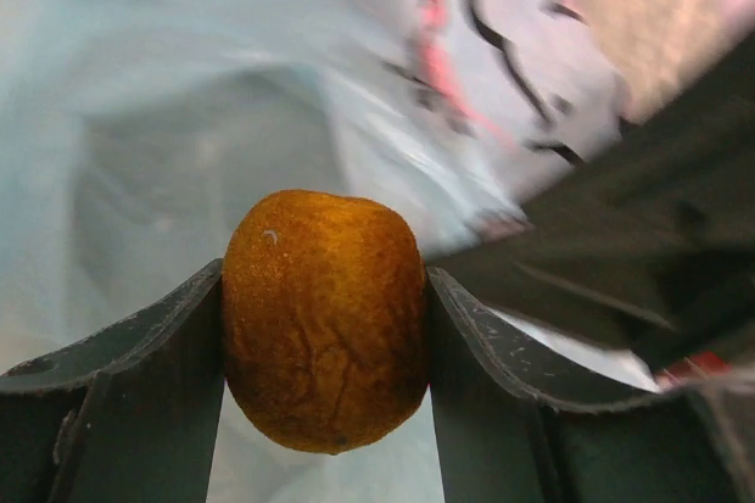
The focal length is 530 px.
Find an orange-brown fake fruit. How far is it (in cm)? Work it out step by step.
Location: (325, 368)
Endpoints: (320, 194), (328, 452)
Size in the image = sqrt((328 - 320)**2 + (452 - 194)**2) = 258 px
Real size ~ 5.8 cm
Depth = focal length * real size / size in the image = 530 * 5.8 / 258 = 11.9 cm
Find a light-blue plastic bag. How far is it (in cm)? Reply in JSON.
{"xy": [129, 73], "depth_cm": 21.8}
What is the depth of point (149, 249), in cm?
22.0
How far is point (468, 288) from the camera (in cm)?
16.2
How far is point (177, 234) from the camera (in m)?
0.226
